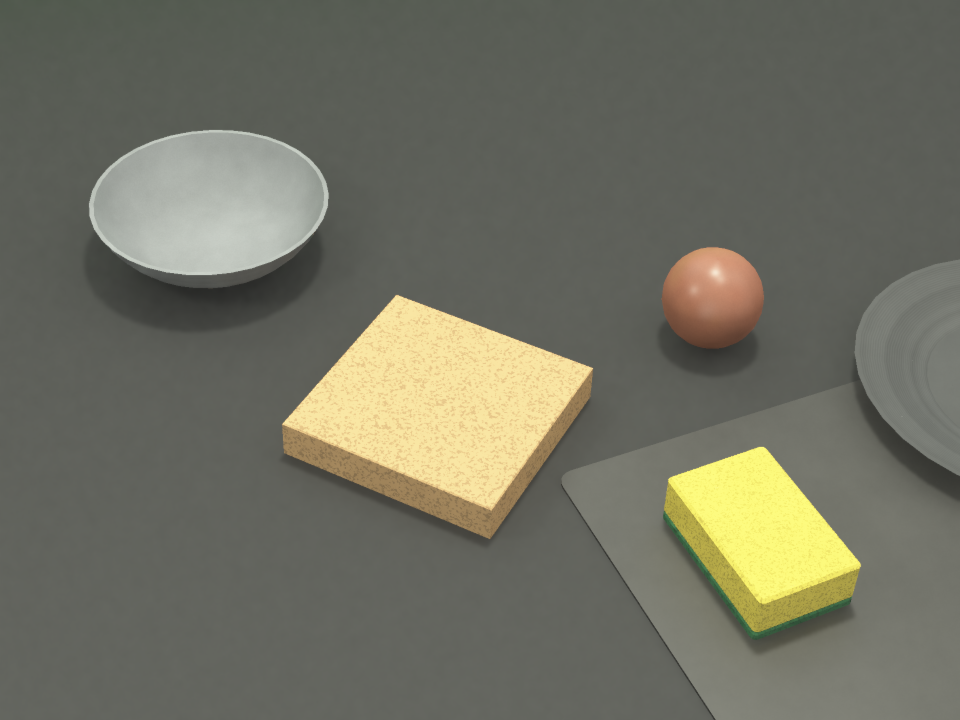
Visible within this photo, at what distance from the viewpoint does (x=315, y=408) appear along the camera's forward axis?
106.0cm

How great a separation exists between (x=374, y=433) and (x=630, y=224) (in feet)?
0.988

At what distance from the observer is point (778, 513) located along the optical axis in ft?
3.259

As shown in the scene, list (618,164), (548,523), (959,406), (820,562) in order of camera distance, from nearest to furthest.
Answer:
(820,562) → (548,523) → (959,406) → (618,164)

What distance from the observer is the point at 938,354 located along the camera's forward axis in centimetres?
114.4

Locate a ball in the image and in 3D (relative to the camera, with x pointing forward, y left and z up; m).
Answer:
(712,298), at (1.105, -0.149, 0.039)

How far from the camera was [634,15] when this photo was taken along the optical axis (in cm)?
145.7

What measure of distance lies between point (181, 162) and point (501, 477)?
0.380 metres

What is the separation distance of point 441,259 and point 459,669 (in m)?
0.355

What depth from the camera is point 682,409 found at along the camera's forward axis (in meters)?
1.107

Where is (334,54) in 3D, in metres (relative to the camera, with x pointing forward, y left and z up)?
(1.399, 0.118, 0.248)

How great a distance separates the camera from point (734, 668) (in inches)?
37.58

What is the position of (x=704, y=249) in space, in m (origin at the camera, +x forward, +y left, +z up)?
(1.128, -0.147, 0.072)

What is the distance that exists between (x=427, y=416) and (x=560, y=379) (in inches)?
3.55

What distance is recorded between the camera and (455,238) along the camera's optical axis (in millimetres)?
1229

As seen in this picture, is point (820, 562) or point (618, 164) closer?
point (820, 562)

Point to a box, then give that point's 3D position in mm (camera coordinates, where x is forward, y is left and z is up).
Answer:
(439, 414), at (1059, 25, -33)

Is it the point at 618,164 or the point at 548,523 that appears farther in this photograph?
the point at 618,164

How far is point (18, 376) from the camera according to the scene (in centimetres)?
111.2
